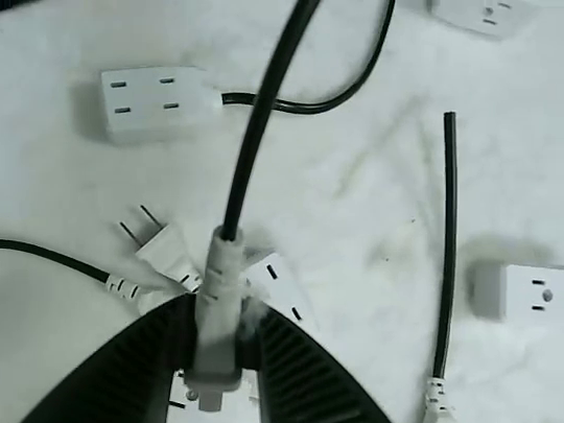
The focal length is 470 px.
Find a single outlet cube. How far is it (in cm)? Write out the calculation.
Pixel: (520, 290)
Opposite edges: (513, 321), (519, 264)
Span in pixels = √((519 - 513)² + (321 - 264)²) = 57 px
True span ≈ 2.6 cm
Depth = focal length · true span / span in pixels = 470 · 2.6 / 57 = 21.4 cm
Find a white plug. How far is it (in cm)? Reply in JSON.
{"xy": [221, 273], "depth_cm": 11.9}
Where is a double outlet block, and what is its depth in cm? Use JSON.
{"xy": [157, 102], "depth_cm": 22.4}
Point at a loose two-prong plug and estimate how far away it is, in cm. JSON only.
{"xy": [155, 249], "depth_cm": 21.1}
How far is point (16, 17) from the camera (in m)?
0.226
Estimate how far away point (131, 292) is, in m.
0.211
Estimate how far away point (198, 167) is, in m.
0.229
